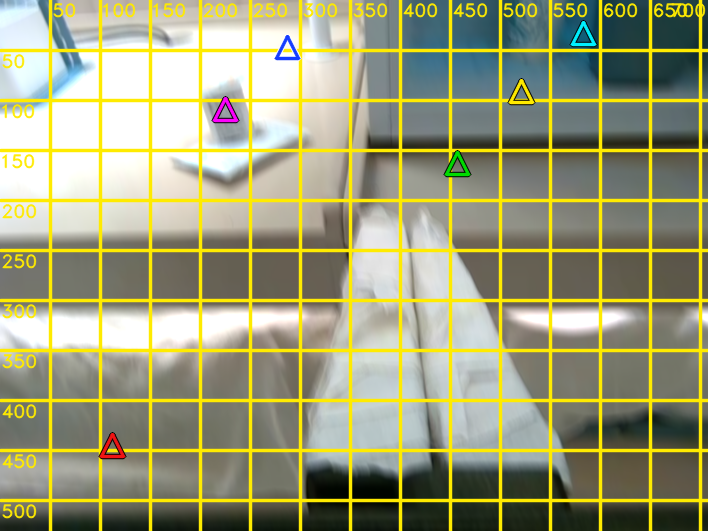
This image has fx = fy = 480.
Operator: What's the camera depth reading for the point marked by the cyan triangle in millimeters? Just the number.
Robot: 526
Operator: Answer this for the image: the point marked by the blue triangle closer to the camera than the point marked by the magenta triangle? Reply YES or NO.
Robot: NO
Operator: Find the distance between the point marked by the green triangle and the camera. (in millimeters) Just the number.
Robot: 477
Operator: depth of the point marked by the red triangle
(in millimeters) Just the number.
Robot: 790
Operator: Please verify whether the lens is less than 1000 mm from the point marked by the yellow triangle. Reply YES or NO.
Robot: YES
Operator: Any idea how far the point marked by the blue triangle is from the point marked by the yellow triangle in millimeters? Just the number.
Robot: 484
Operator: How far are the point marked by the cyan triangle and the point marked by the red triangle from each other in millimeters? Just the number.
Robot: 894
